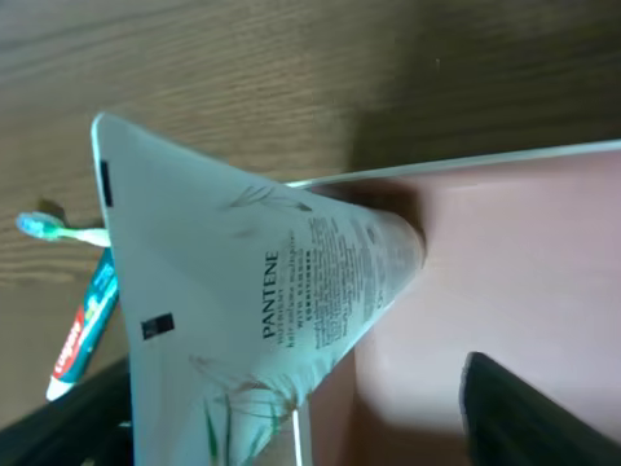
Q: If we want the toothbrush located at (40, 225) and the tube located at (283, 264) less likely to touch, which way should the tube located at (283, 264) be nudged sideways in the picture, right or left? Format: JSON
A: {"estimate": "right"}
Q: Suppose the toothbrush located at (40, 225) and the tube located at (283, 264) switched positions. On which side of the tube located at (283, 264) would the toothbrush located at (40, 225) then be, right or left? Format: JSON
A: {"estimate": "right"}
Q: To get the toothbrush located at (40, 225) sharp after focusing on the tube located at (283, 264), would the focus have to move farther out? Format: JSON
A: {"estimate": "yes"}
